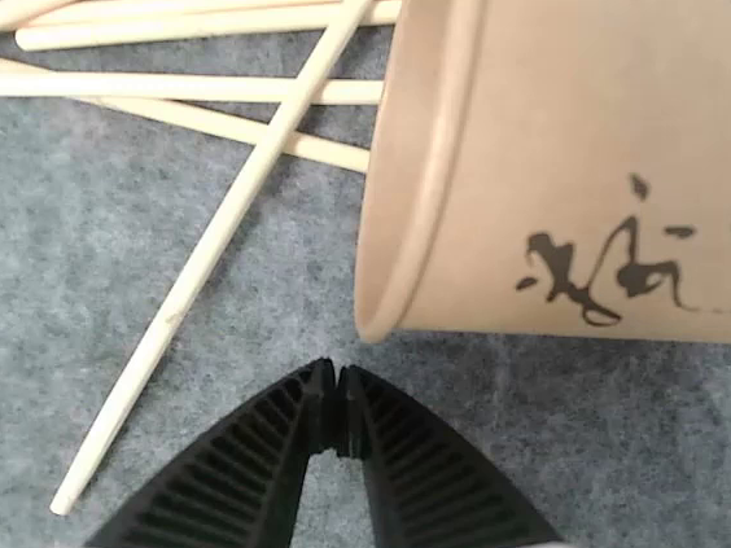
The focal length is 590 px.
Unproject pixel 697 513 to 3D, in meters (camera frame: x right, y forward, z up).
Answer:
(0.073, 0.130, -0.053)

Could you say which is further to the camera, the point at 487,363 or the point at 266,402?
the point at 487,363

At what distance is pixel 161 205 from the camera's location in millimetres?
145

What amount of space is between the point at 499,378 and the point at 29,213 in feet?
0.40

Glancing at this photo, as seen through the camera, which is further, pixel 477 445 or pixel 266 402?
pixel 477 445

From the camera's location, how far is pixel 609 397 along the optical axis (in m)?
0.13

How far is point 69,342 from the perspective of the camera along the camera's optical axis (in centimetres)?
14.3

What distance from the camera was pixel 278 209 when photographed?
5.68 inches

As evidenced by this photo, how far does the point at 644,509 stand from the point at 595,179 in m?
0.09

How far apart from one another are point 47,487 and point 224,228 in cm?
7.5

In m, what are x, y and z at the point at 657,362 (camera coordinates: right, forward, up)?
(0.066, 0.134, -0.020)

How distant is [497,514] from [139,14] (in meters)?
0.14

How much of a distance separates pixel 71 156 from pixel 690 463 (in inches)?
6.40

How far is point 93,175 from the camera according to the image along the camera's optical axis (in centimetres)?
14.6

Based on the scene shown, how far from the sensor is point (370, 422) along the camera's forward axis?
106 mm

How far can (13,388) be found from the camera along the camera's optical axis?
14.3 cm

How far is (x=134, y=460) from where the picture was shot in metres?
0.14

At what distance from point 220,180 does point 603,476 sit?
0.11 metres

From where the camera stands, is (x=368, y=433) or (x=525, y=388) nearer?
(x=368, y=433)

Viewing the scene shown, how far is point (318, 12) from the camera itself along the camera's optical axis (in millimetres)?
144

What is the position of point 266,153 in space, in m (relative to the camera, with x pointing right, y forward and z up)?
(-0.023, 0.138, 0.028)
